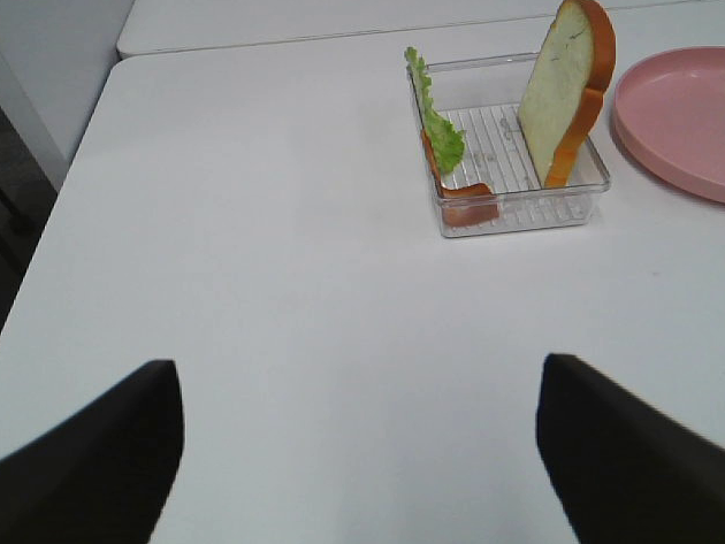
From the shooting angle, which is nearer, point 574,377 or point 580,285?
point 574,377

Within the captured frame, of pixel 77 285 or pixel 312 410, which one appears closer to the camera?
pixel 312 410

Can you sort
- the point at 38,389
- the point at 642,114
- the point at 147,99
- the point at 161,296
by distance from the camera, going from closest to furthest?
1. the point at 38,389
2. the point at 161,296
3. the point at 642,114
4. the point at 147,99

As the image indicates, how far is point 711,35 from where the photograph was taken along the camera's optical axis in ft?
2.070

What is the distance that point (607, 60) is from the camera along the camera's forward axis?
16.04 inches

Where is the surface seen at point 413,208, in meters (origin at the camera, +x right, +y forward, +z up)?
(0.045, 0.495, 0.055)

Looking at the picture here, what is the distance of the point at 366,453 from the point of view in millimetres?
365

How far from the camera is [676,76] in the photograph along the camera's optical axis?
0.570m

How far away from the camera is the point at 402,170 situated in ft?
1.725

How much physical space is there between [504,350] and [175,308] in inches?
9.84

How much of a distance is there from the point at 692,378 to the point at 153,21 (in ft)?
2.359

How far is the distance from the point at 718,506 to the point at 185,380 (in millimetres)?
378

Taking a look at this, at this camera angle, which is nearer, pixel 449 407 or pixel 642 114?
pixel 449 407

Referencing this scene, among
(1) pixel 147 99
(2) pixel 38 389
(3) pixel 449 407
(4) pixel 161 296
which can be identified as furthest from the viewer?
(1) pixel 147 99

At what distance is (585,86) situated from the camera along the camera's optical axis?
420 millimetres

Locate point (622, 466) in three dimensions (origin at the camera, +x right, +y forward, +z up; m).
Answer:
(0.040, 0.091, -0.030)

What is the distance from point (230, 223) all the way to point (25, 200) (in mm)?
1413

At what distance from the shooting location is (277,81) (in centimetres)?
62.8

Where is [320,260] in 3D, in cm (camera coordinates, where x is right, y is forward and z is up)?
(-3.4, 46.4, 0.9)

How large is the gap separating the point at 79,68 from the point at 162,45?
11.7 cm

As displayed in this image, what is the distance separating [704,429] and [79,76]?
652 millimetres

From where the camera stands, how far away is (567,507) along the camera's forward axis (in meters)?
0.111

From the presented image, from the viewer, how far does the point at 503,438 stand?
0.365m
